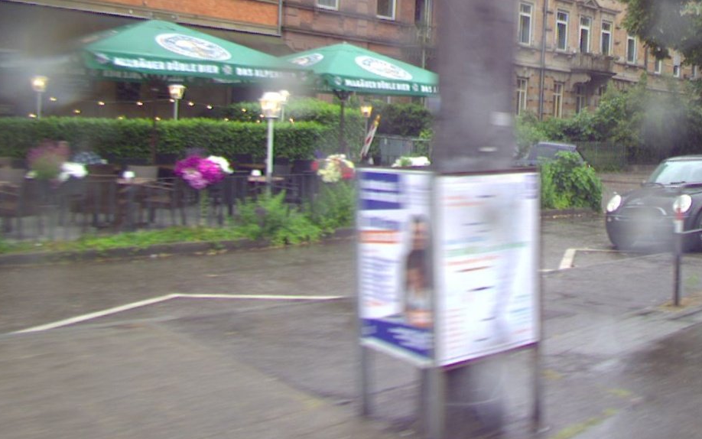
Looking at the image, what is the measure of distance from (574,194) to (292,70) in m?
7.23

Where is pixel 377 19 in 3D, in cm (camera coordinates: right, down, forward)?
(106, -777, 3037)

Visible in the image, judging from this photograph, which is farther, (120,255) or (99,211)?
(99,211)

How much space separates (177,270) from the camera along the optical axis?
11369mm

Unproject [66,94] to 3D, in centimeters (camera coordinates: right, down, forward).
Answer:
(-822, -361, 2369)

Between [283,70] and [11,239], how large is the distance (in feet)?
16.5

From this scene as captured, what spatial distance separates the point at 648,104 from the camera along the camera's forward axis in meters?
31.6

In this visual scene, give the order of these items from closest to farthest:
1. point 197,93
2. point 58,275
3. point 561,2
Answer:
1. point 58,275
2. point 197,93
3. point 561,2

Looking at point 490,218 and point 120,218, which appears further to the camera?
point 490,218

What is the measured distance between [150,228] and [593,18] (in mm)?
34117

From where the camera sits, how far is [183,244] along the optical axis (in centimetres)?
1120

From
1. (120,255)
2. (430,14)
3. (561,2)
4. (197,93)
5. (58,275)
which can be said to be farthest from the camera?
(561,2)

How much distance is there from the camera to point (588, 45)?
39.6 meters

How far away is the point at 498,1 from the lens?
34.8m

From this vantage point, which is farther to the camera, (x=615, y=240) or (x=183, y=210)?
(x=183, y=210)

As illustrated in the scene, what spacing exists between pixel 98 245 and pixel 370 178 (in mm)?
7390

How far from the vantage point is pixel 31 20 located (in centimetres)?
2202

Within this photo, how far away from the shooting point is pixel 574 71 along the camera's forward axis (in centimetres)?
3860

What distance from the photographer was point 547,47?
37282mm

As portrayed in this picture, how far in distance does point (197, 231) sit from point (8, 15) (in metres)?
13.4

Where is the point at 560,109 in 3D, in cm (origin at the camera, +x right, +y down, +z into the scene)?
(1111, -553, 3889)

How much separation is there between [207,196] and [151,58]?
2.50 metres

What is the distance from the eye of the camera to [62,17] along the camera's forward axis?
22.8 m
